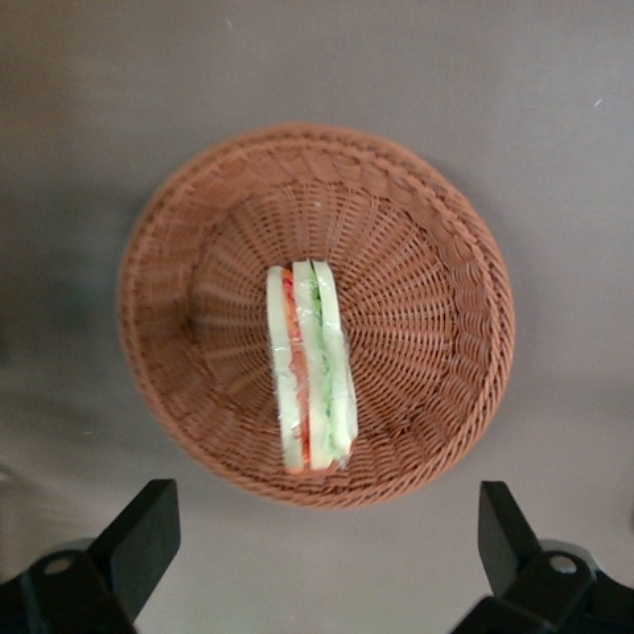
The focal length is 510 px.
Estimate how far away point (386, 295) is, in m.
0.40
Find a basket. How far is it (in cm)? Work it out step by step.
Pixel: (453, 289)
Edges: (122, 272), (511, 361)
Apparent span = sqrt((511 - 122)^2 + (361 - 272)^2) = 399 px
Real span ≈ 28.8 cm
Distance from the camera = focal length * real span / apparent span = 510 * 28.8 / 399 = 36.8 cm
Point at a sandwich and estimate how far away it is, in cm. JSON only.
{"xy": [309, 370], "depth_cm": 34.3}
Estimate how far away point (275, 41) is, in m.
0.36
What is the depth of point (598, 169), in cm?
36.8
